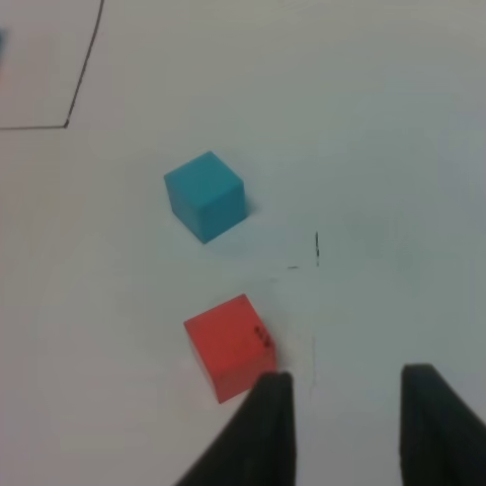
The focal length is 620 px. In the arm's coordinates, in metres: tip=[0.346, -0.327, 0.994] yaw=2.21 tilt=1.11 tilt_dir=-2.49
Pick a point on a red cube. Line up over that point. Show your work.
Red cube: at (230, 346)
Where the gripper would land: below the image
Error right in the image ≈ -0.050 m
Error up in the image ≈ 0.131 m
Image right, in the arm's axes = (cos(yaw), sin(yaw)) = (cos(2.21), sin(2.21)) = (-0.597, 0.803)
Image up, in the arm's axes = (-sin(yaw), cos(yaw)) = (-0.803, -0.597)
Move = error right · image right + error up · image up = -0.050 · (-0.597, 0.803) + 0.131 · (-0.803, -0.597) = (-0.075, -0.118) m
New position = tip + move = (0.346, -0.327) + (-0.075, -0.118) = (0.271, -0.445) m
Distance to move = √((-0.075)² + (-0.118)²) = 0.140 m
Lined up already (within 0.02 m)? 0.140 ≥ 0.02, so no
